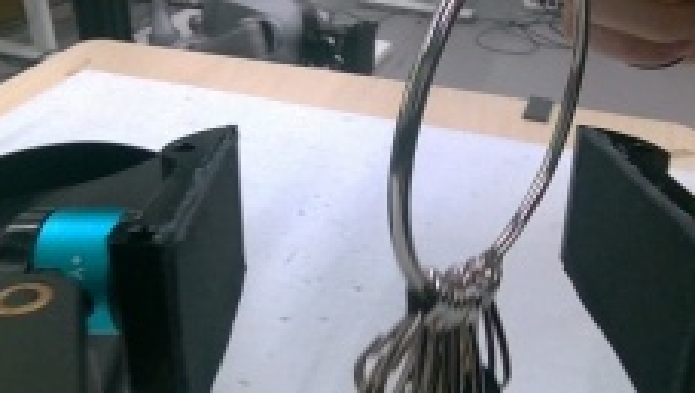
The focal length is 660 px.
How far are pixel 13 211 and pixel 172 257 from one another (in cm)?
35.1

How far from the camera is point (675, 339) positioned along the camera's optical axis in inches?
3.13

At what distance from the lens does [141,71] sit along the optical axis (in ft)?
1.977

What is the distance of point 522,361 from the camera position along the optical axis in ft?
0.997

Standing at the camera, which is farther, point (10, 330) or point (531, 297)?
point (531, 297)

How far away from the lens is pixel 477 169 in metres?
0.446

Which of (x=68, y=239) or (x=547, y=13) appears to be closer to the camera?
(x=68, y=239)

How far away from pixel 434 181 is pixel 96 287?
1.193ft

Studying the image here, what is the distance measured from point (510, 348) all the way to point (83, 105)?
371 mm

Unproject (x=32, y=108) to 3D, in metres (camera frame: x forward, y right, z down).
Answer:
(0.503, -0.243, -0.068)

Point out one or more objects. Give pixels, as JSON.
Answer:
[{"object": "large metal ring", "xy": [486, 95]}]

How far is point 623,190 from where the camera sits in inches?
3.64

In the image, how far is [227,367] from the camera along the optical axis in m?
0.295

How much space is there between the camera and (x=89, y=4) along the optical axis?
4.172 feet

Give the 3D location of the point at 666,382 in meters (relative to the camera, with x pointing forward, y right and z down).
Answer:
(0.082, 0.039, 0.023)

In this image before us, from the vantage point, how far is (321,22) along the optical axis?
206.6cm

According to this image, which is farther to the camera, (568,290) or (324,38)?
(324,38)

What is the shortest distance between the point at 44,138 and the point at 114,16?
3.001ft
